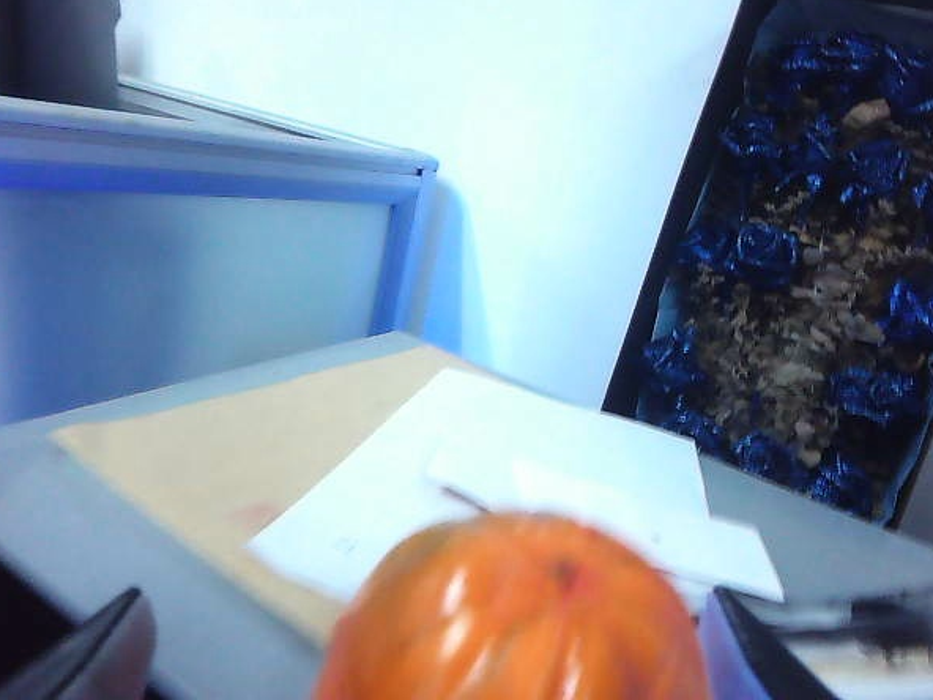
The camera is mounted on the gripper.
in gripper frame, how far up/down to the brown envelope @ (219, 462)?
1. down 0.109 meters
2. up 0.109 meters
1.
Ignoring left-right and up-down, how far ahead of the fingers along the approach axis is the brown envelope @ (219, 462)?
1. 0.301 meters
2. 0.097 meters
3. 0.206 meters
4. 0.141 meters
4.
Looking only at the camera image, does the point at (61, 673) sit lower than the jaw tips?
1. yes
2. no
1.
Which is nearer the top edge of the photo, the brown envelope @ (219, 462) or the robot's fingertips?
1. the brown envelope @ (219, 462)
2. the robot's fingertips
1.
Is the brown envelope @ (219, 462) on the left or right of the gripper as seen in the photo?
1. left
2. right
1.
